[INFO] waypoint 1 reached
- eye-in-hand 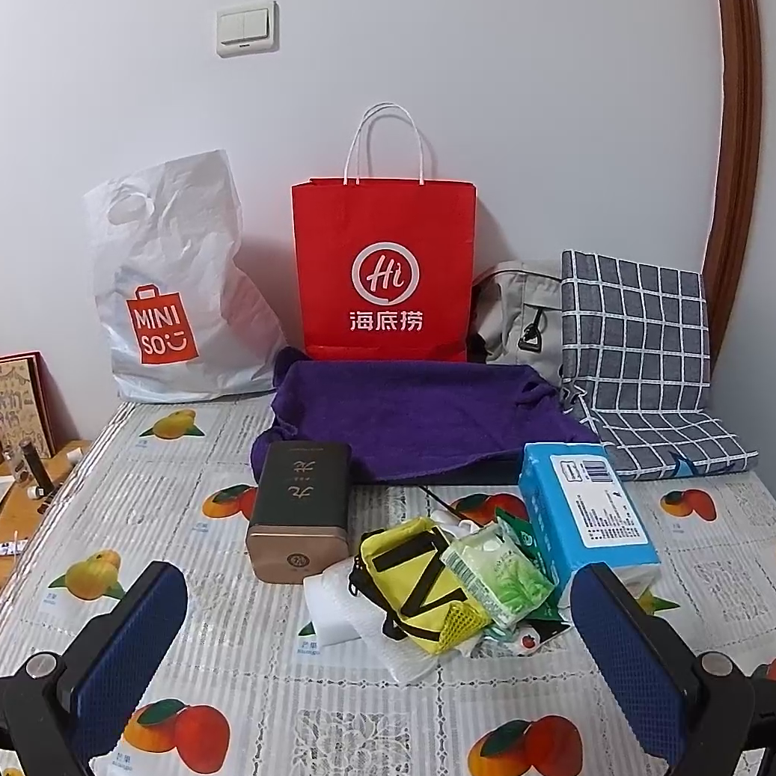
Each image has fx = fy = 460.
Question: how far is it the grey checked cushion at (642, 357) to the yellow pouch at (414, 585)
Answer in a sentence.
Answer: I'd say 463 mm.

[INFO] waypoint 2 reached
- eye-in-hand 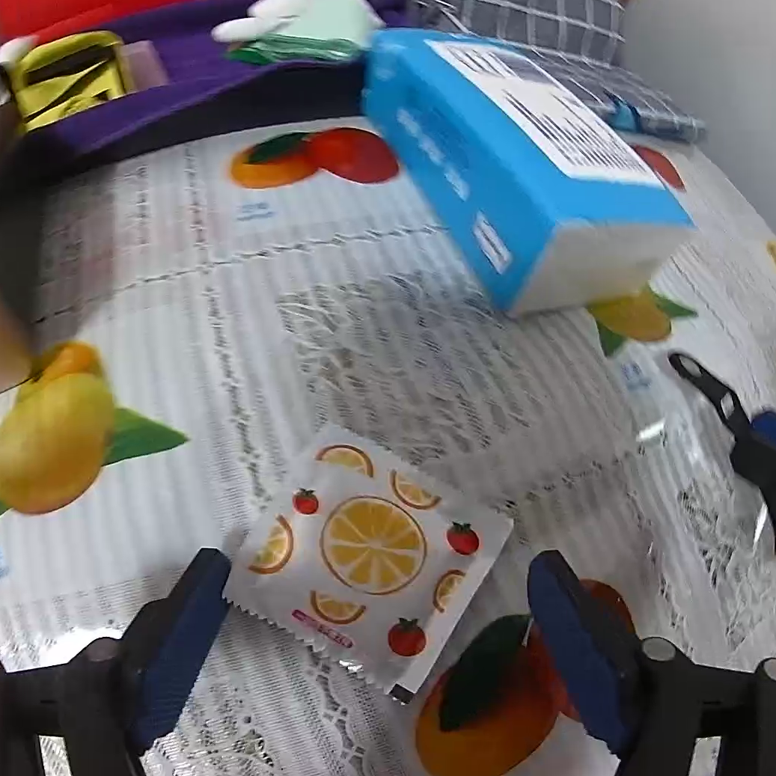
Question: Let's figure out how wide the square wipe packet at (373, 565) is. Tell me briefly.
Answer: 64 mm

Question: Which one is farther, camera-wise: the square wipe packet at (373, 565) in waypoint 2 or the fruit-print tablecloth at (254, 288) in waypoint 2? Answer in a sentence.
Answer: The more distant is the fruit-print tablecloth.

